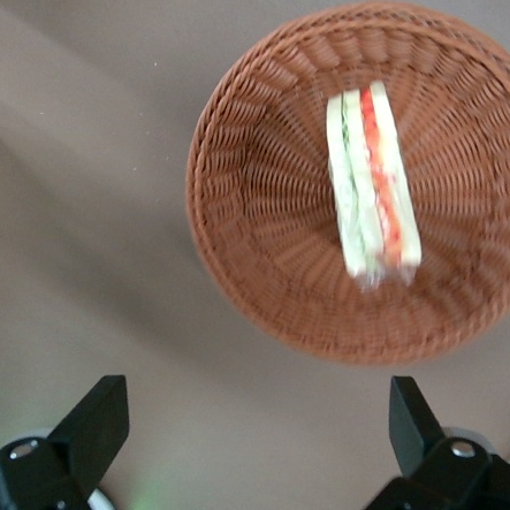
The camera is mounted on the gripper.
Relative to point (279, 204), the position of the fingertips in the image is lower.
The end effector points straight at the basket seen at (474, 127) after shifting 16 cm to the right and 11 cm up.
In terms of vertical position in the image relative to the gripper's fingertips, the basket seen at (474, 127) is further up.
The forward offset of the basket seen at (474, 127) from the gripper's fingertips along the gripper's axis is 22 cm.
